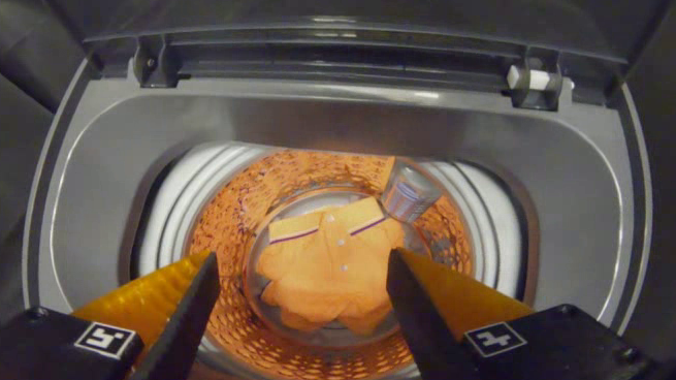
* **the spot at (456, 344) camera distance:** 84 mm
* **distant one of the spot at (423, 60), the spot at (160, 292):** the spot at (423, 60)
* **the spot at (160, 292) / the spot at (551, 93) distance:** 206 mm
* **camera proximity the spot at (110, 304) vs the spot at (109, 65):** the spot at (110, 304)
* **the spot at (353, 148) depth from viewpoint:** 199 mm
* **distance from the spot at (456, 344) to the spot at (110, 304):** 114 mm
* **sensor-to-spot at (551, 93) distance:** 140 mm
